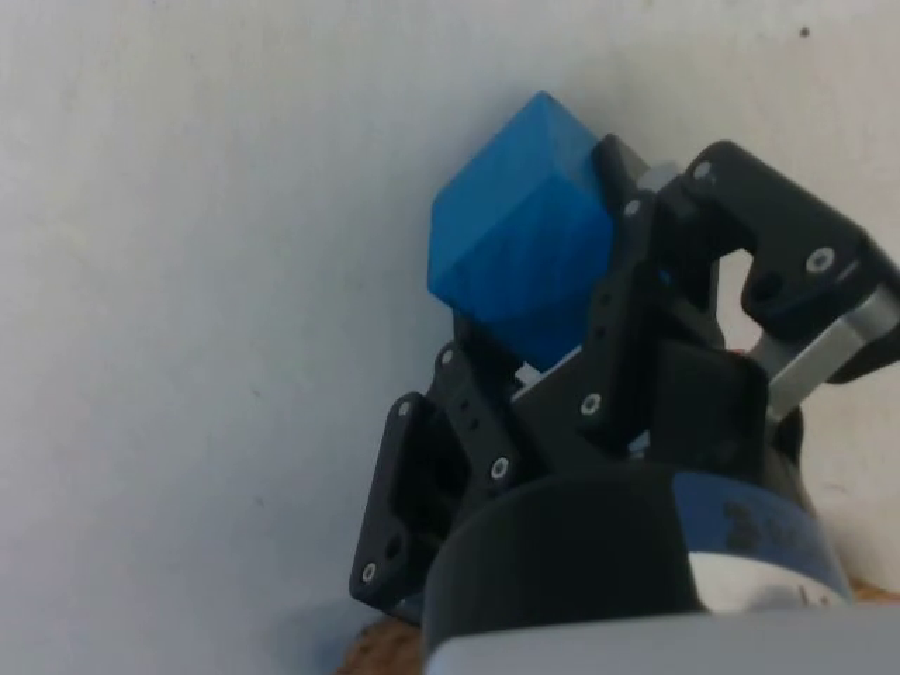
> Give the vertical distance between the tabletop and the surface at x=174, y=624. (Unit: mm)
It's 0 mm up.
